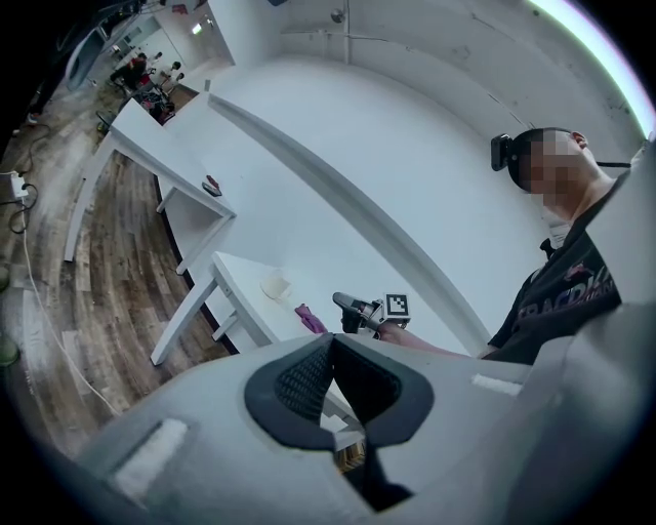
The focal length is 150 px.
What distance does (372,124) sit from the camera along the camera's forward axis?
102.3 cm

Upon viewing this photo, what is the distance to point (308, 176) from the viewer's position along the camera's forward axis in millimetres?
1121

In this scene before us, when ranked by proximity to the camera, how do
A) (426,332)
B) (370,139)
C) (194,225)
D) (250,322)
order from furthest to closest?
(194,225) > (370,139) > (426,332) > (250,322)

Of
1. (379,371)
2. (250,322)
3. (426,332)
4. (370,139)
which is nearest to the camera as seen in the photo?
(379,371)

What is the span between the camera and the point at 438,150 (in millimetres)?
964

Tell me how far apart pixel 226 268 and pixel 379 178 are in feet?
3.219

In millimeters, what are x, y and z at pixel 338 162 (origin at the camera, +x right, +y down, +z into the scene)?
(53, -647, 958)

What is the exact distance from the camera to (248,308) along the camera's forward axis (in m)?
0.402

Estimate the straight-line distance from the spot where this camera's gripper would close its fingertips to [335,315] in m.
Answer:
0.890

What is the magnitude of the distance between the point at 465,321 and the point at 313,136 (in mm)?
1782

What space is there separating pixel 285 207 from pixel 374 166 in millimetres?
691

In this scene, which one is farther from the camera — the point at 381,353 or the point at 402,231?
the point at 402,231

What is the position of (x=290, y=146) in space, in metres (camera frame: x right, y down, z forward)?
(-0.344, -0.954, 1.138)

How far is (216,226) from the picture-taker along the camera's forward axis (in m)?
1.046

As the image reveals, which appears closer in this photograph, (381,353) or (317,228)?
(381,353)

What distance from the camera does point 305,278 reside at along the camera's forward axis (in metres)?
0.995

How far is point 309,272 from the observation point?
100.0 cm

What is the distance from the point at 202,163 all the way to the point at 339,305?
1994mm

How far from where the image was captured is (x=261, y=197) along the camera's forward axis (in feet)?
3.650

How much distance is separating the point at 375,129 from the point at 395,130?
16.7cm

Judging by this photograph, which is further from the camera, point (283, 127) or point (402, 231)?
point (283, 127)

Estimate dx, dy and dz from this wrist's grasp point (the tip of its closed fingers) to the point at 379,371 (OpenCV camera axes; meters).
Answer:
(0.016, 0.003, -0.046)

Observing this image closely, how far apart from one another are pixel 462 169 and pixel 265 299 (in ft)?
5.279

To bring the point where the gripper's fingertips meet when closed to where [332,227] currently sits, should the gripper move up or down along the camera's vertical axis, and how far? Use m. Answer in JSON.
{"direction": "up", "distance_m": 0.262}

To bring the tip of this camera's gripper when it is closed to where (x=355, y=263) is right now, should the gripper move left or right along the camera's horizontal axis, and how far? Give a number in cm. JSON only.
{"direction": "right", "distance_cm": 14.8}

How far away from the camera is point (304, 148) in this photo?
3.298 feet

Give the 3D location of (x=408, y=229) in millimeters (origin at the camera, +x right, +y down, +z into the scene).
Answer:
(461, -170, 862)
